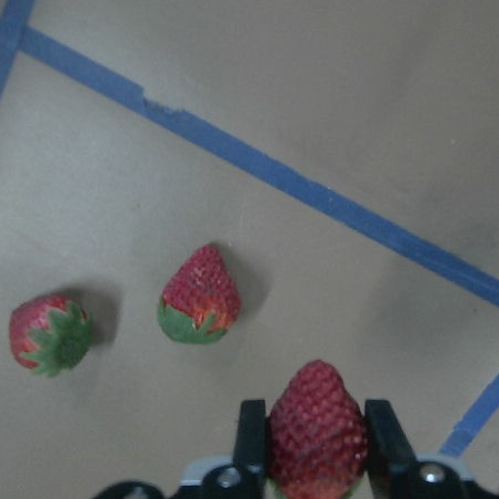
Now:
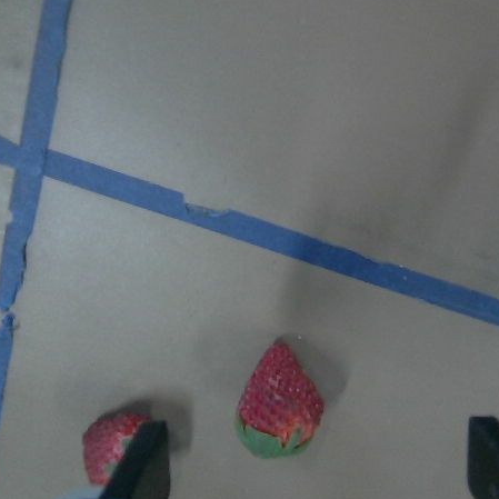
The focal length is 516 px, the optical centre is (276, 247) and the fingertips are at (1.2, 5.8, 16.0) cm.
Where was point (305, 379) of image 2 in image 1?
[227, 277]
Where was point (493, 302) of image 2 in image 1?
[405, 234]
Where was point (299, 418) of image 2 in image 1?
[215, 305]
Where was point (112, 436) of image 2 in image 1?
[40, 306]
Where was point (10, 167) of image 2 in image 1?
out of view
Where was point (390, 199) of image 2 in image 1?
[327, 122]
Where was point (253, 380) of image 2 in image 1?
[180, 271]
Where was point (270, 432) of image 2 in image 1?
[187, 312]
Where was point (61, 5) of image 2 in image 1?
out of view
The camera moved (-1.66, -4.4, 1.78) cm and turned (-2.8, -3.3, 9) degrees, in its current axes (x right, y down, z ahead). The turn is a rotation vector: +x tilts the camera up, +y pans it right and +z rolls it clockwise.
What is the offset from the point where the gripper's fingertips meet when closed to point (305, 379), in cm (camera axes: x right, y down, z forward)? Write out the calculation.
Match in image 1: (227, 277)
Lens distortion: small
Without the rotation = (227, 277) rotated by (2.8, 3.3, -9) degrees = (260, 257)
Parallax in y = 257 - 379 = -122 px
Pixels from centre = 257 - 247 = 10 px
Depth = (focal length * move down - pixels from centre * move ahead) / parallax = (516 * (-4.4) - 10 * 1.78) / (-122) = (-2270.4 - 17.8) / (-122) = -2288.2 / (-122) = 18.8 cm
Right of the camera = (x - centre x) * depth / focal length = (305 - 276) * 18.8 / 516 = 1.1 cm
Down from the camera = (y - centre y) * depth / focal length = (379 - 247) * 18.8 / 516 = 4.8 cm
From the fingertips = (right, down, depth) - fingertips = (1.1, 4.8, 18.8) - (1.2, 5.8, 16.0) = (-0.1, -1.0, 2.8) cm
Between the fingers? no
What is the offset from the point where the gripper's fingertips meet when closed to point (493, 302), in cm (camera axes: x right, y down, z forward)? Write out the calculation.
Match in image 1: (405, 234)
Lens distortion: small
Without the rotation = (405, 234) rotated by (2.8, 3.3, -9) degrees = (432, 186)
Parallax in y = 186 - 302 = -116 px
Pixels from centre = 186 - 247 = -61 px
Depth = (focal length * move down - pixels from centre * move ahead) / parallax = (516 * (-4.4) - (-61) * 1.78) / (-116) = (-2270.4 - (-108.58)) / (-116) = -2161.82 / (-116) = 18.6 cm
Right of the camera = (x - centre x) * depth / focal length = (493 - 276) * 18.6 / 516 = 7.8 cm
Down from the camera = (y - centre y) * depth / focal length = (302 - 247) * 18.6 / 516 = 2.0 cm
From the fingertips = (right, down, depth) - fingertips = (7.8, 2.0, 18.6) - (1.2, 5.8, 16.0) = (6.6, -3.8, 2.6) cm
Between the fingers? no
